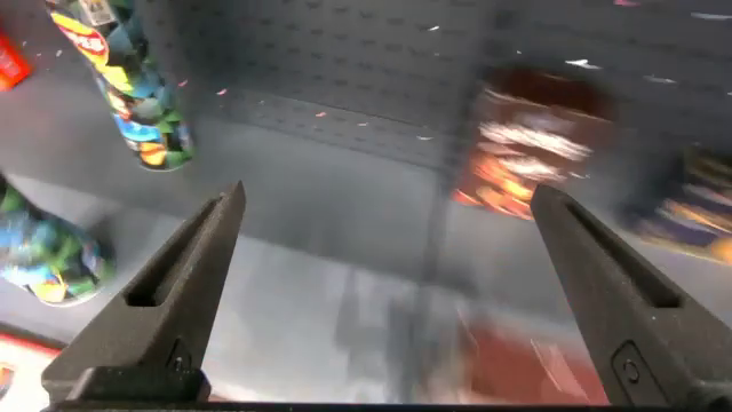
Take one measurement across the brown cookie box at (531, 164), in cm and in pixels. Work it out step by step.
Real span ≈ 16.8 cm
Endpoints: (518, 217), (554, 76)
Apparent span = sqrt((554 - 518)^2 + (217 - 76)^2) = 146 px
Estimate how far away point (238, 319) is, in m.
0.362
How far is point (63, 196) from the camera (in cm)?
41.8
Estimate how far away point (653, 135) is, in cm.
38.8
